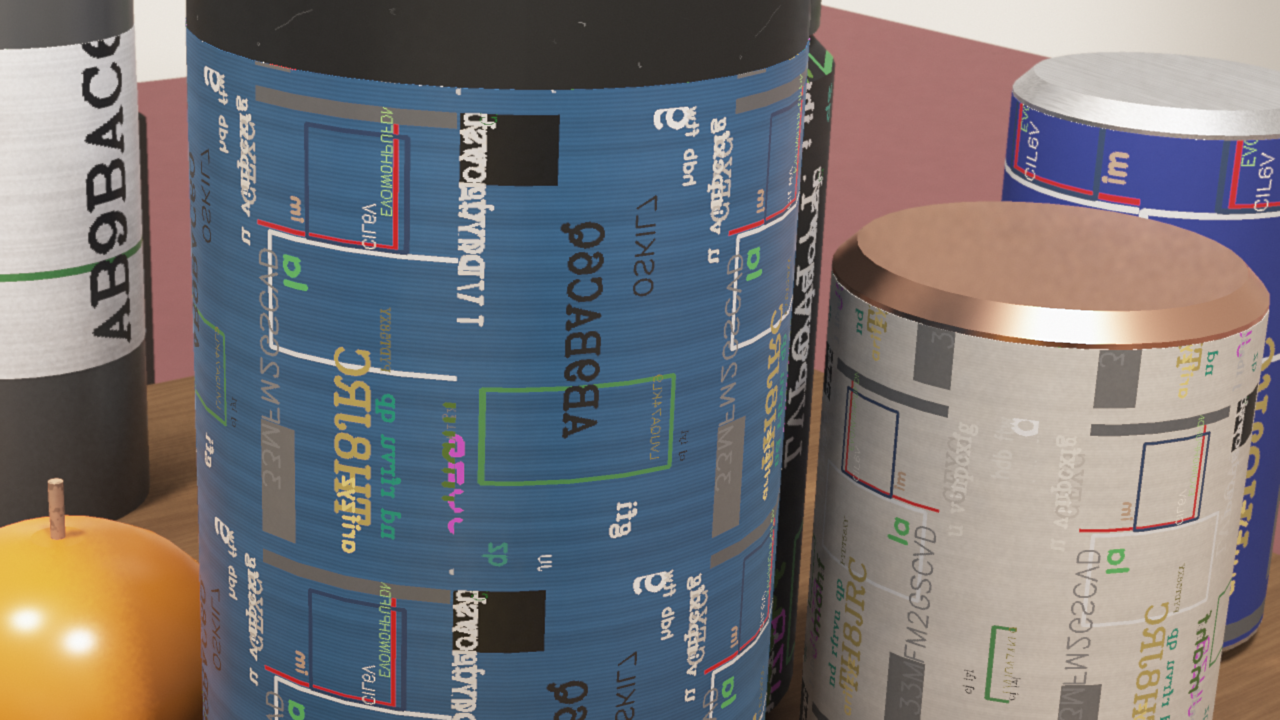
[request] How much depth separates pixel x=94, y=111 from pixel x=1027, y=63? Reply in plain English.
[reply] Depth difference is 548.6 cm.
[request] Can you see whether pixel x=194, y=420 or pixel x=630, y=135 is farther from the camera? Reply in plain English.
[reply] Pixel x=194, y=420 is further away.
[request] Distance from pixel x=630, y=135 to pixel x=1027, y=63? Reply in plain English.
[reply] Approximately 584.4 cm.
